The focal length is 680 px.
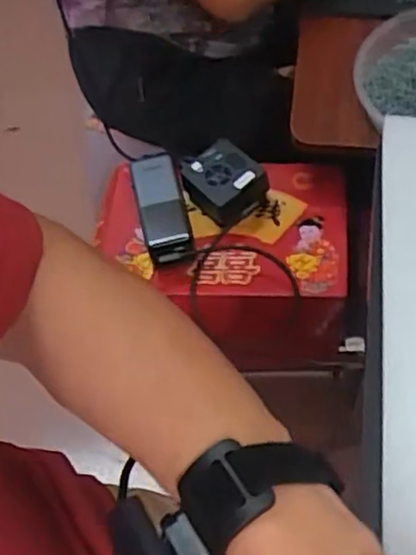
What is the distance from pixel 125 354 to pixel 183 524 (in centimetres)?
8.0

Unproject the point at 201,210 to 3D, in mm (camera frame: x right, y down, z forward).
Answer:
(-8, -81, 834)

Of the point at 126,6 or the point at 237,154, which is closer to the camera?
the point at 237,154

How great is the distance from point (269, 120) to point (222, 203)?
27.1 cm

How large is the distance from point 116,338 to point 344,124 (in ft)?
1.707

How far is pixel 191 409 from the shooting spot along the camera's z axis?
296mm

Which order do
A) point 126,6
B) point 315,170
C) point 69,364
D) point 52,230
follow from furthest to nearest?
point 126,6, point 315,170, point 52,230, point 69,364

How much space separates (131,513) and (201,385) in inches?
2.56

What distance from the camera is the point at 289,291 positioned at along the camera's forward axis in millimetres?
746

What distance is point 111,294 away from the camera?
1.137ft

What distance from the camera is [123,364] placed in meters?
0.316

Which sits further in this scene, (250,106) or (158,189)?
(250,106)

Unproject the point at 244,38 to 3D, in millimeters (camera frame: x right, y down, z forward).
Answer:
(54, -352, 1020)

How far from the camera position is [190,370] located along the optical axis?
0.313 m

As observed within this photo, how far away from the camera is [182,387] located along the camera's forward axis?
30.4cm

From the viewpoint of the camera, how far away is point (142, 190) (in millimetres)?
818

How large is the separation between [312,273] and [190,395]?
47.5 cm

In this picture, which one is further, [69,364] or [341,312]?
[341,312]

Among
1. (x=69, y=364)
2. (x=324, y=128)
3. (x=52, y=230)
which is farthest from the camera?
(x=324, y=128)

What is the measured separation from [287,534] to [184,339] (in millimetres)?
106

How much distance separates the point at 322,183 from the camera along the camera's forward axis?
842 millimetres

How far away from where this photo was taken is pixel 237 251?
767 millimetres

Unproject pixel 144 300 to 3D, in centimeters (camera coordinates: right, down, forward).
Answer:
(-3.2, 1.2, 34.3)
